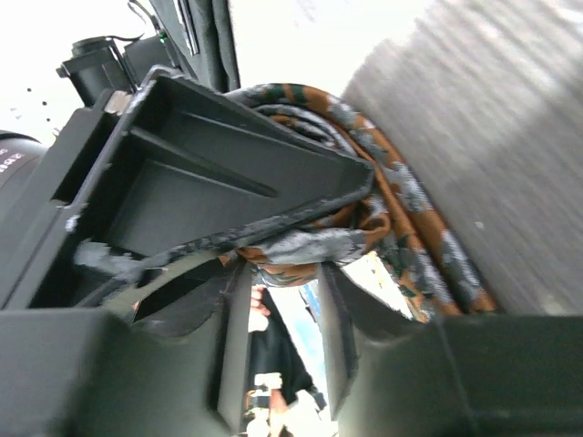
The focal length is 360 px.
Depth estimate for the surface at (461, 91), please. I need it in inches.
Looking through the camera, the surface at (461, 91) is about 3.2 inches away.
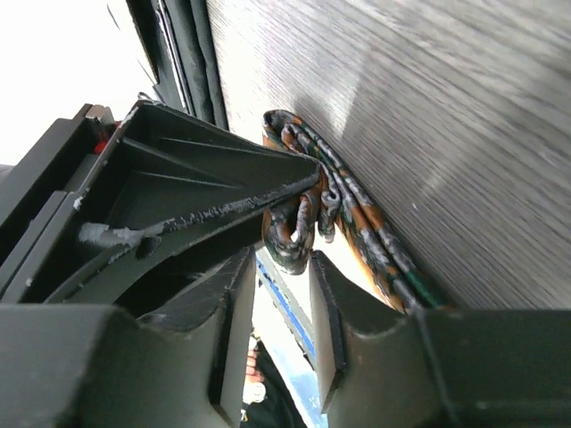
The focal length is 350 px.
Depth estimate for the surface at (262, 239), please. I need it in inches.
Looking through the camera, the surface at (262, 239) is about 6.4 inches away.
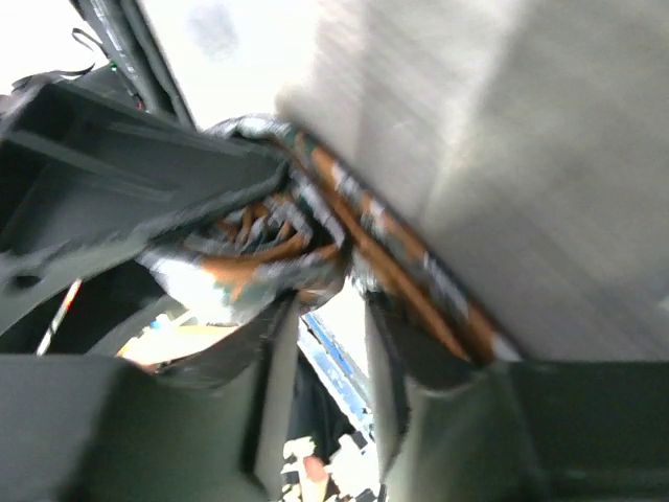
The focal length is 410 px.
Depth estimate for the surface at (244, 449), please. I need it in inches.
Looking through the camera, the surface at (244, 449) is about 2.6 inches away.
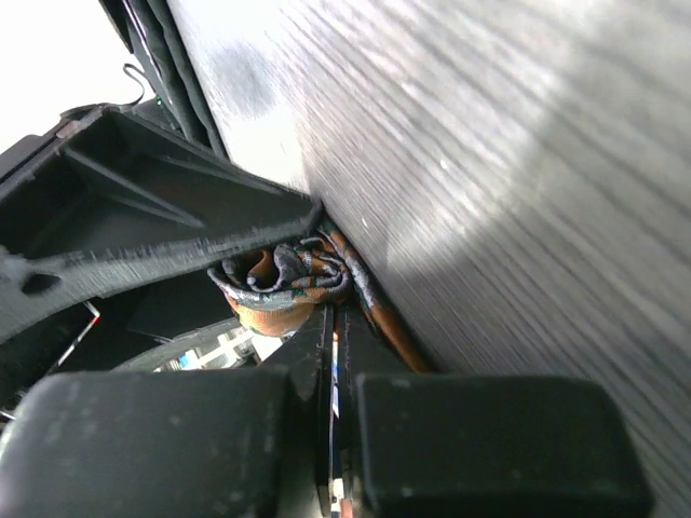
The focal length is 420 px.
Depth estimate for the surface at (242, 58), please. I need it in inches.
Looking through the camera, the surface at (242, 58) is about 5.5 inches away.
